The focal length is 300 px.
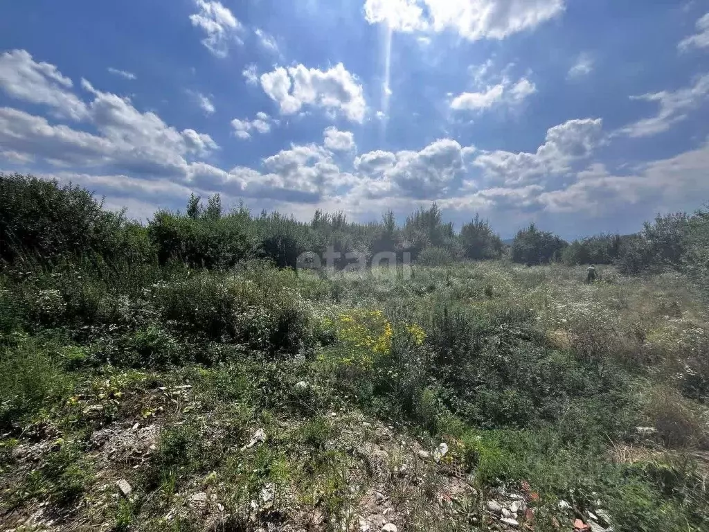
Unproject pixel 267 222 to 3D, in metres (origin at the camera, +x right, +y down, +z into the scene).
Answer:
(-4.97, -2.51, 17.03)

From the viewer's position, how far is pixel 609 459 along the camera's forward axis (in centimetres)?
267

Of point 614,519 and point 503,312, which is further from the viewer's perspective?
point 503,312

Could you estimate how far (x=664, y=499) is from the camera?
216 centimetres

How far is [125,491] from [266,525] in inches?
39.8

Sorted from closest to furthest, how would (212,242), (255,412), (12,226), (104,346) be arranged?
(255,412)
(104,346)
(12,226)
(212,242)

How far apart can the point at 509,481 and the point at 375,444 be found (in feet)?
3.80

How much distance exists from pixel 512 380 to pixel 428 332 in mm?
1497

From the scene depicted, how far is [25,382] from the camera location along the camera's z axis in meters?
2.76

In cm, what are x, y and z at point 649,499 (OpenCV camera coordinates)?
(203, 160, 205)

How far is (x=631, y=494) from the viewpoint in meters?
2.05

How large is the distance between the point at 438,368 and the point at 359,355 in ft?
4.28

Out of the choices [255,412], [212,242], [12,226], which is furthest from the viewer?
[212,242]

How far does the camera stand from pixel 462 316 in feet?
17.9

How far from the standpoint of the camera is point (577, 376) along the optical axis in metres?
4.11

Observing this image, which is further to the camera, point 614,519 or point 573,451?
point 573,451

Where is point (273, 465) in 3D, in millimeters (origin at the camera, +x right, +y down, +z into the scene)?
(-621, 1538, 2293)

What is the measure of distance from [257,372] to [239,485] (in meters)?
1.66

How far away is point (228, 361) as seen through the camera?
3.88m

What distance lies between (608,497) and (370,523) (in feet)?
5.50

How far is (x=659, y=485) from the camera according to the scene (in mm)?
2301

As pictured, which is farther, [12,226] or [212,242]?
[212,242]

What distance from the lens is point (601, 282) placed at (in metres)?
11.4
